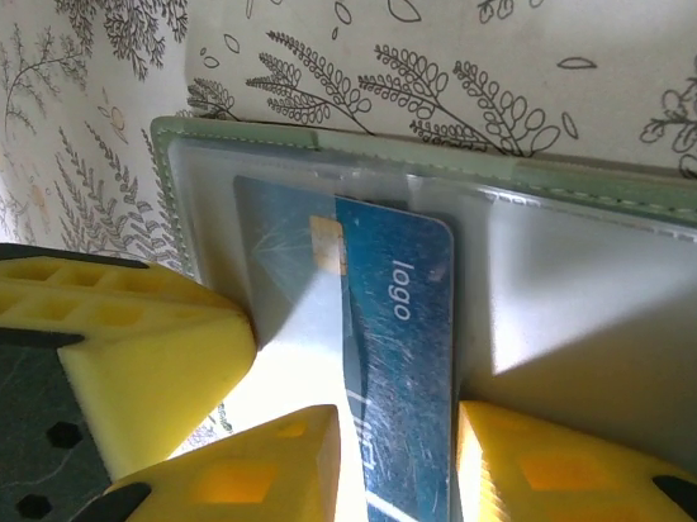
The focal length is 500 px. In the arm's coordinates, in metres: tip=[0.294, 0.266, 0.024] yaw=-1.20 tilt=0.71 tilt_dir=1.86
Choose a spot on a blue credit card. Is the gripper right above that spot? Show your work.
Blue credit card: pixel (396, 316)
Where the gripper would land: (415, 412)
Gap right in the picture ≈ -0.004 m
Gap up in the picture ≈ 0.020 m
Picture right, in the arm's axes = (cos(yaw), sin(yaw)) = (cos(-1.20), sin(-1.20)) = (0.362, -0.932)
Picture up, in the arm's axes = (-sin(yaw), cos(yaw)) = (0.932, 0.362)
Move = gap right × picture right + gap up × picture up = -0.004 × (0.362, -0.932) + 0.020 × (0.932, 0.362) = (0.017, 0.011) m
Goal = tip + move = (0.294, 0.266) + (0.017, 0.011) = (0.311, 0.277) m
Distance to move = √(0.017² + 0.011²) = 0.02025 m
Lined up (within 0.02 m)? 0.02025 ≥ 0.02, so no
